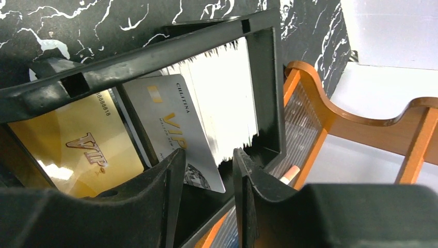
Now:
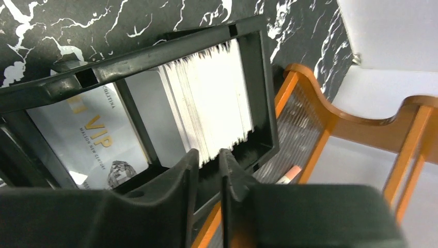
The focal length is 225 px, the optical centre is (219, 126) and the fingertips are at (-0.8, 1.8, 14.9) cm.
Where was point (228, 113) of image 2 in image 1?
[235, 118]
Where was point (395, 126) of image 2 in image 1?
[400, 127]
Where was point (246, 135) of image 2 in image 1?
[251, 140]
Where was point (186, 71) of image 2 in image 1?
[191, 71]
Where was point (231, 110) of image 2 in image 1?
[238, 114]
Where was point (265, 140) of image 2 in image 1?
[270, 144]
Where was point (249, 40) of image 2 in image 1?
[259, 36]
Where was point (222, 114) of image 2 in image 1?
[229, 118]
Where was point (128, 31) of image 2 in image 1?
[122, 24]
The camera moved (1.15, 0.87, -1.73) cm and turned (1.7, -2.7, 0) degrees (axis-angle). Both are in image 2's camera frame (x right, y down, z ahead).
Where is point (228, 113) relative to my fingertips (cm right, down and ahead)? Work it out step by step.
Match in image 1: (235, 118)
Lens distortion: small
Without the rotation = (235, 118) rotated by (-1.7, 2.7, 0) degrees = (246, 125)
Parallax in x = 246 - 228 = 18 px
Pixels from centre = 246 - 219 = 27 px
Depth = (focal length * move right - pixels from centre * move ahead) / parallax = (225 * 1.15 - 27 * (-1.73)) / 18 = (258.75 - (-46.71)) / 18 = 305.46 / 18 = 17.0 cm
Right of the camera = (x - centre x) * depth / focal length = (228 - 219) * 17.0 / 225 = 0.7 cm
Down from the camera = (y - centre y) * depth / focal length = (113 - 126) * 17.0 / 225 = -1.0 cm
From the fingertips = (right, down, depth) - fingertips = (0.7, -1.0, 17.0) - (-0.8, 1.8, 14.9) = (1.5, -2.8, 2.1) cm
Between the fingers? no
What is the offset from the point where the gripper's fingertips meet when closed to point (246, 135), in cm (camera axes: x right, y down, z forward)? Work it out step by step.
Match in image 1: (251, 140)
Lens distortion: small
Without the rotation = (251, 140) rotated by (-1.7, 2.7, 0) degrees = (262, 147)
Parallax in x = 262 - 246 = 16 px
Pixels from centre = 262 - 219 = 43 px
Depth = (focal length * move right - pixels from centre * move ahead) / parallax = (225 * 1.15 - 43 * (-1.73)) / 16 = (258.75 - (-74.39)) / 16 = 333.14 / 16 = 20.8 cm
Right of the camera = (x - centre x) * depth / focal length = (246 - 219) * 20.8 / 225 = 2.5 cm
Down from the camera = (y - centre y) * depth / focal length = (135 - 126) * 20.8 / 225 = 0.8 cm
From the fingertips = (right, down, depth) - fingertips = (2.5, 0.8, 20.8) - (-0.8, 1.8, 14.9) = (3.3, -1.0, 5.9) cm
Between the fingers? no
